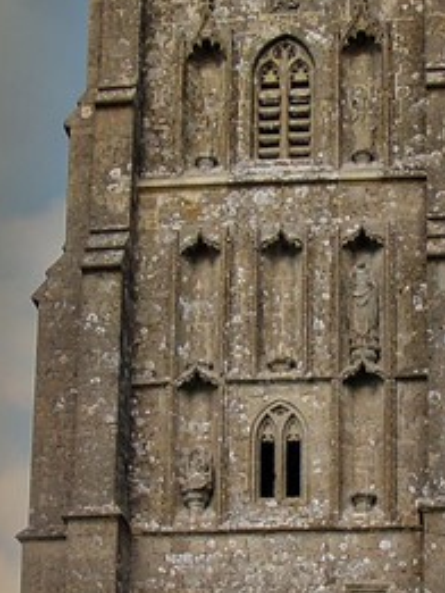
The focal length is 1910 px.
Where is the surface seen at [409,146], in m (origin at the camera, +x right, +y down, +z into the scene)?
(3.64, -2.90, 37.28)

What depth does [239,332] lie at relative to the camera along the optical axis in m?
36.3

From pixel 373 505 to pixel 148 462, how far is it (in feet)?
14.1

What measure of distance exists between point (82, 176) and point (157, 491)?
6685 mm

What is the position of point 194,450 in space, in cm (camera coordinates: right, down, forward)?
(-53, 287, 3555)

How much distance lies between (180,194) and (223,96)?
91.5 inches

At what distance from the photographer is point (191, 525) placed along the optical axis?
34998 millimetres

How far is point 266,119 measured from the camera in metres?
38.2

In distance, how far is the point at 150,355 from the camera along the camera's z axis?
119ft

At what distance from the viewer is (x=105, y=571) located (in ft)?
110

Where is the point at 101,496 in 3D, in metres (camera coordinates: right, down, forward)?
(-2.18, 3.58, 34.27)

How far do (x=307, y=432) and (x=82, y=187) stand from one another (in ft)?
22.3

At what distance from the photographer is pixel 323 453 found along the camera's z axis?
35.2 m

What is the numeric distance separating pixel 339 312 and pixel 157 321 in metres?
3.47

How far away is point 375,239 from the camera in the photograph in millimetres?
36469

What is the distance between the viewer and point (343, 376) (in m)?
35.5

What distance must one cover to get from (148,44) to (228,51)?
5.31ft

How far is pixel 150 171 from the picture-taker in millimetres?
37758
